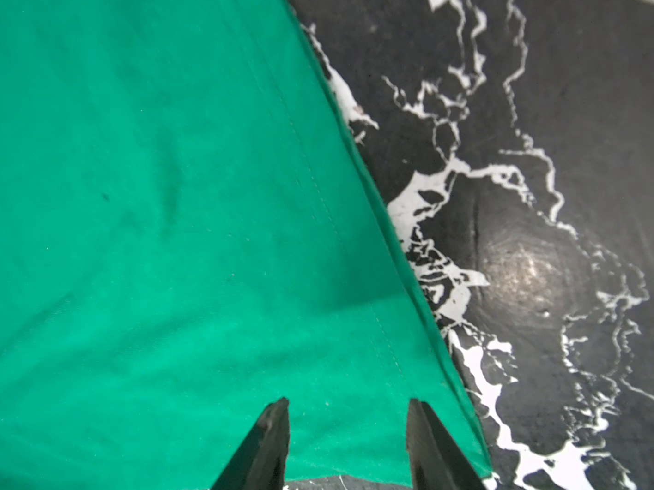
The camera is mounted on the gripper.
Identify the one closer to the camera: the green cloth @ (110, 201) or point (47, 395).
=> It's the green cloth @ (110, 201).
Tell me how far into the scene point (551, 292) sits, measured from the camera.
=> Close to 9.8 centimetres.
How far back from the lens is point (631, 63)?
=> The depth is 7.5 centimetres.
Is point (562, 189) less than 4.4 centimetres out from the lens? Write 1 for yes and 0 for no.
=> 0
